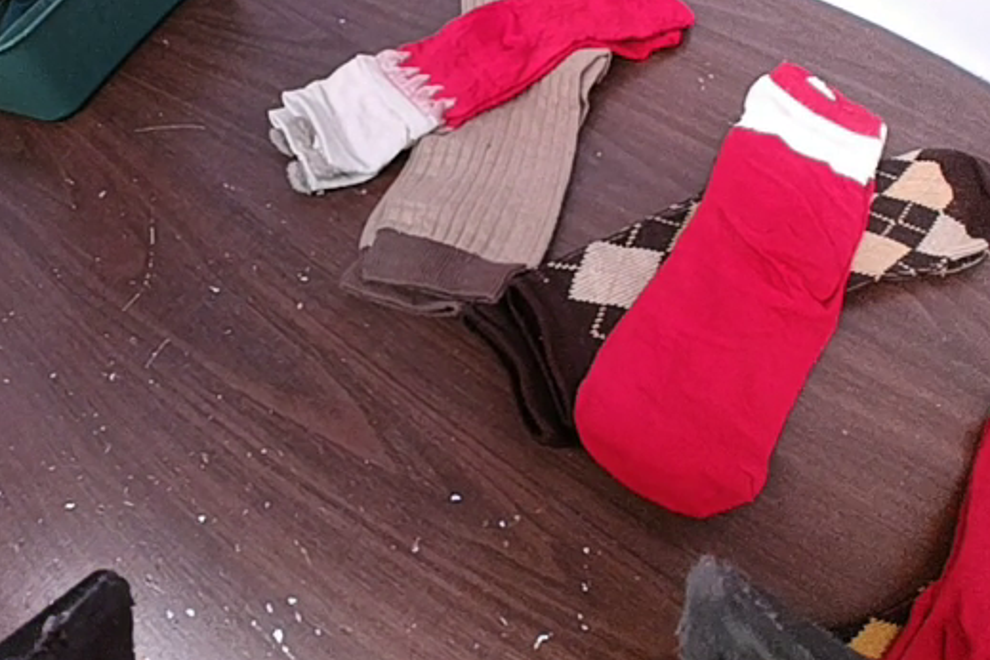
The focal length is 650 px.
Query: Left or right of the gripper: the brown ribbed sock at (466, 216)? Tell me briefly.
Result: From what I can see, right.
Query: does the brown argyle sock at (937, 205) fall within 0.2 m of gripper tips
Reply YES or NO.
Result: NO
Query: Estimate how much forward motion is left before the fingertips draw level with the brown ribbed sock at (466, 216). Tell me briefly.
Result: Looks like 0.226 m.
